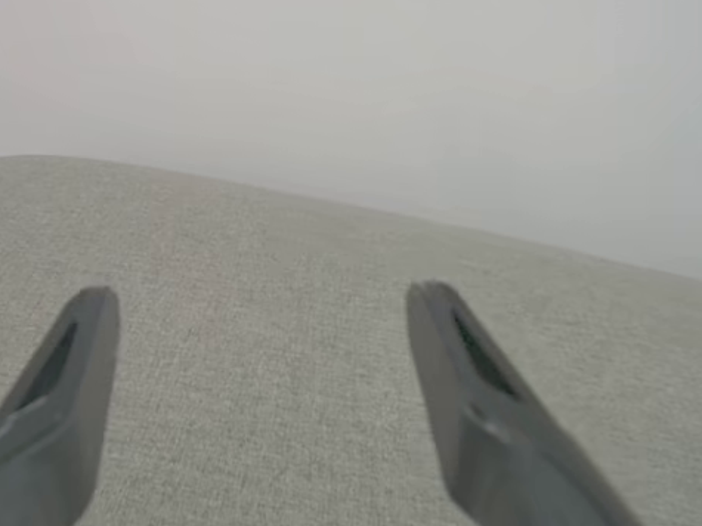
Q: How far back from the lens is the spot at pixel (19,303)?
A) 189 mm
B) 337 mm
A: B)
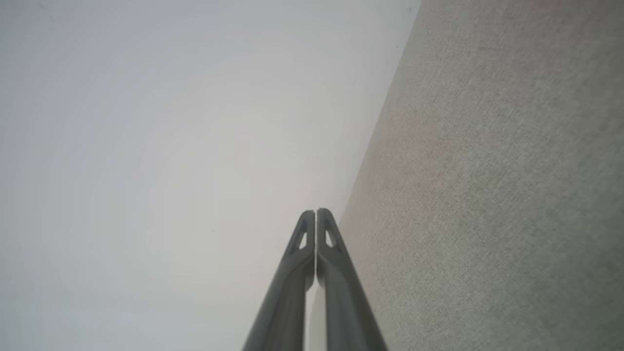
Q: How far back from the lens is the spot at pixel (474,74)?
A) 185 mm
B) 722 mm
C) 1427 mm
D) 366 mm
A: A)
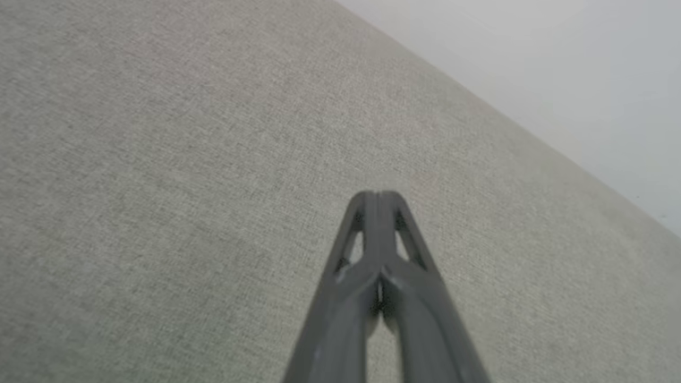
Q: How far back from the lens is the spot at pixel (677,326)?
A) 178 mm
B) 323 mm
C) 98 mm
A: B)
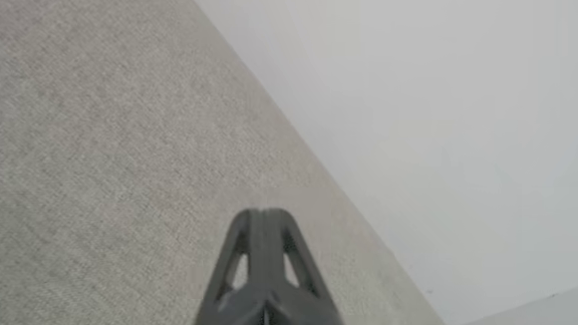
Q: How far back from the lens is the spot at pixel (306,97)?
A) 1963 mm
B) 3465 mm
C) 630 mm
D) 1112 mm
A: C)
